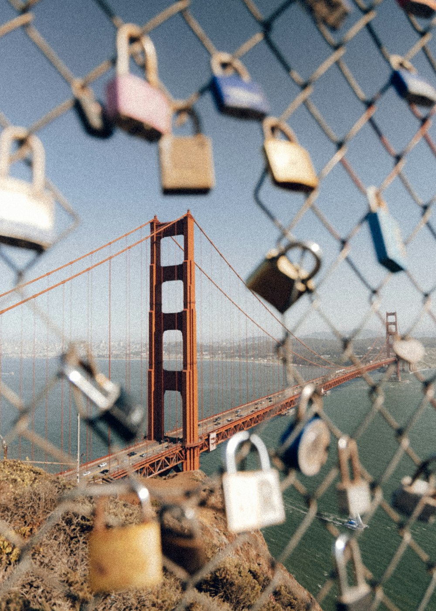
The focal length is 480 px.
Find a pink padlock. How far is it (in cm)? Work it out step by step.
Position in the image: (137, 90)
Endpoints: (125, 23), (147, 139)
Apparent size = √((147 - 125)² + (139 - 23)²) = 118 px
Actual size ≈ 6.8 cm
Distance = focal length × actual size / apparent size = 480 × 6.8 / 118 = 27.7 cm
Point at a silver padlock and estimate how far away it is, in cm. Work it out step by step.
Position in the image: (251, 489)
Endpoints: (242, 430), (256, 528)
Apparent size = √((256 - 242)² + (528 - 430)²) = 99 px
Actual size ≈ 6.6 cm
Distance = focal length × actual size / apparent size = 480 × 6.6 / 99 = 32.0 cm
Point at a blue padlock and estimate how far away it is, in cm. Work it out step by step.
Position in the image: (306, 436)
Endpoints: (303, 473), (312, 383)
Apparent size = √((312 - 303)² + (473 - 383)²) = 90 px
Actual size ≈ 6.6 cm
Distance = focal length × actual size / apparent size = 480 × 6.6 / 90 = 35.2 cm
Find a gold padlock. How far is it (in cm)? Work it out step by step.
Position in the image: (124, 552)
Endpoints: (112, 590), (145, 489)
Apparent size = √((145 - 112)² + (590 - 489)²) = 106 px
Actual size ≈ 6.8 cm
Distance = focal length × actual size / apparent size = 480 × 6.8 / 106 = 30.8 cm
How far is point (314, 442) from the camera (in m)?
0.354
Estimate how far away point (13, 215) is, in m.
0.264
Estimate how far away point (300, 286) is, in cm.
34.6
